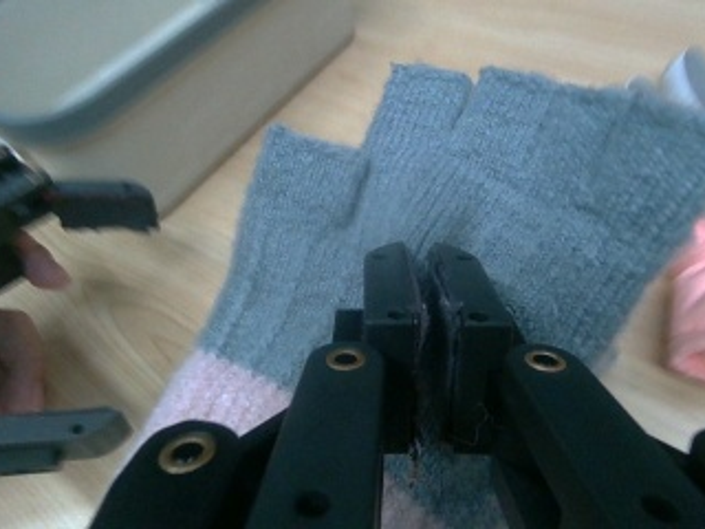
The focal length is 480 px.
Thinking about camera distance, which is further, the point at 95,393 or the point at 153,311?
the point at 153,311

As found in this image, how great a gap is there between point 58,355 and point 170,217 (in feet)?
0.32

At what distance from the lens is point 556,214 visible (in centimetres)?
11.2

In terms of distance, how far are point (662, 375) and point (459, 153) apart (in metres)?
0.14

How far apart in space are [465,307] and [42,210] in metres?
0.20

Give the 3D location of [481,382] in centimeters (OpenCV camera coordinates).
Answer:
(2.1, 1.9, 7.6)

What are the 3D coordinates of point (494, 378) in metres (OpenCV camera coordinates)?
(0.023, 0.018, 0.076)

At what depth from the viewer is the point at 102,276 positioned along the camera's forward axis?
279 millimetres

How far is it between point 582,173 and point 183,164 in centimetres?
24.1

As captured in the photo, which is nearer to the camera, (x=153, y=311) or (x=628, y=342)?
(x=628, y=342)

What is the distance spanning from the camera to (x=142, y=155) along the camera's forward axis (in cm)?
26.2

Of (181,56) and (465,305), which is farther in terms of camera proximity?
(181,56)

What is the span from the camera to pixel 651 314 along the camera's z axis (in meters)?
0.21

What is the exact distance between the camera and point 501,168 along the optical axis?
125mm

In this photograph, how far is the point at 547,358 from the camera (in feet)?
0.24

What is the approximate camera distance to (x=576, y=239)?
0.11 metres

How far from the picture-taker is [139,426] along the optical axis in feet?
0.73

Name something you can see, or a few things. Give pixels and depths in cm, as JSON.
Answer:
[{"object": "grey glove", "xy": [521, 175], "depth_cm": 12.1}]
